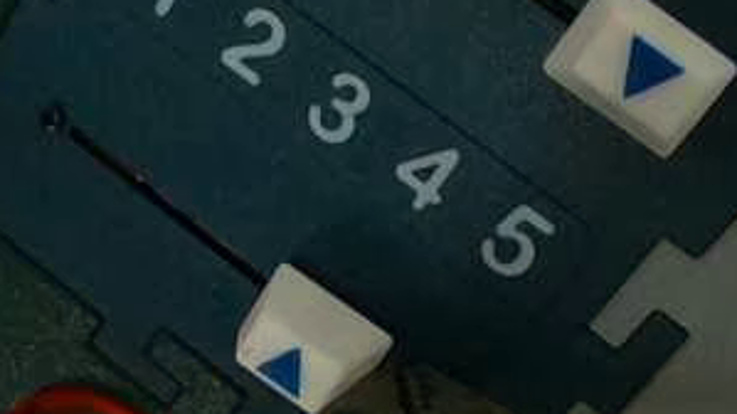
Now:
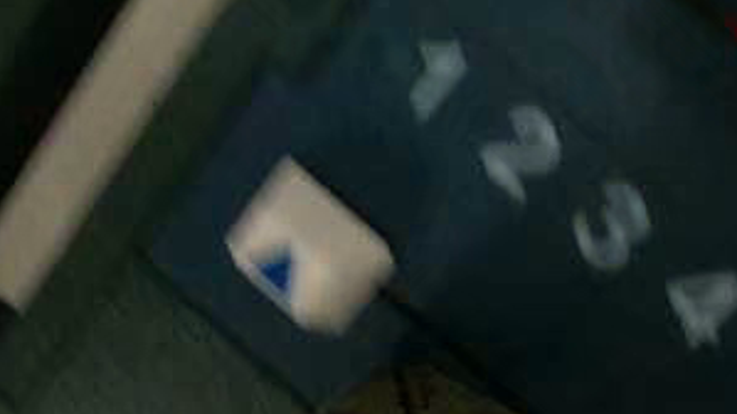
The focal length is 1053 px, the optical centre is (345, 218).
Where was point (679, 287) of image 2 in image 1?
[409, 170]
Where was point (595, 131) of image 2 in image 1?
[317, 22]
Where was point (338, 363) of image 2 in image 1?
[118, 265]
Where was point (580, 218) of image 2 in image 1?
[315, 110]
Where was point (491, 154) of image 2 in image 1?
[231, 53]
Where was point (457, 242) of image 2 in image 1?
[207, 138]
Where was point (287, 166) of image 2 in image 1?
[53, 81]
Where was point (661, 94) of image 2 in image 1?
out of view
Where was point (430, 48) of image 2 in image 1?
out of view
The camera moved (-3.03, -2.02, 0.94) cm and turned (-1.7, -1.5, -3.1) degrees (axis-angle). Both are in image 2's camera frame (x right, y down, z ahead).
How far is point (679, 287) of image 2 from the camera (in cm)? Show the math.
Match in image 1: (409, 170)
Lens distortion: small
Corrected for the turn = (409, 170) rotated by (1.7, 1.5, 3.1) degrees = (440, 143)
Parallax in x = 440 - 679 = -239 px
Pixels from centre = 440 - 345 = 95 px
Depth = (focal length * move right - pixels from centre * move ahead) / parallax = (1053 * (-3.03) - 95 * 0.94) / (-239) = (-3190.59 - 89.3) / (-239) = -3279.89 / (-239) = 13.7 cm
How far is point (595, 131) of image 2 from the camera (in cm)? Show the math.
Match in image 1: (317, 22)
Lens distortion: small
Corrected for the turn = (317, 22) rotated by (1.7, 1.5, 3.1) degrees = (356, -11)
Parallax in x = 356 - 595 = -239 px
Pixels from centre = 356 - 345 = 11 px
Depth = (focal length * move right - pixels from centre * move ahead) / parallax = (1053 * (-3.03) - 11 * 0.94) / (-239) = (-3190.59 - 10.34) / (-239) = -3200.93 / (-239) = 13.4 cm
